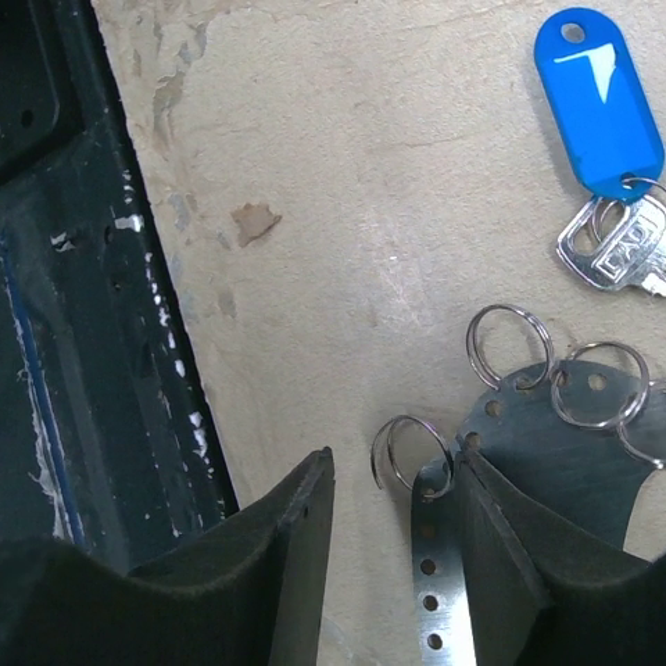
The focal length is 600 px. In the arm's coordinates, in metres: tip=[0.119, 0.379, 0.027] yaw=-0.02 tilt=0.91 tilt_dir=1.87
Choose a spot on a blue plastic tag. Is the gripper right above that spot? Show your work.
Blue plastic tag: at (598, 104)
Going straight down, the gripper lands at: (417, 439)
Error right in the image ≈ 0.048 m
Error up in the image ≈ 0.081 m
Image right, in the arm's axes = (cos(yaw), sin(yaw)) = (cos(-0.02), sin(-0.02)) = (1.000, -0.020)
Image up, in the arm's axes = (-sin(yaw), cos(yaw)) = (0.020, 1.000)
Move = error right × image right + error up × image up = 0.048 × (1.000, -0.020) + 0.081 × (0.020, 1.000) = (0.050, 0.080) m
Target = tip + move = (0.119, 0.379) + (0.050, 0.080) = (0.169, 0.459) m
Distance to move = √(0.050² + 0.080²) = 0.094 m
Lined up (within 0.02 m)? 0.094 ≥ 0.02, so no
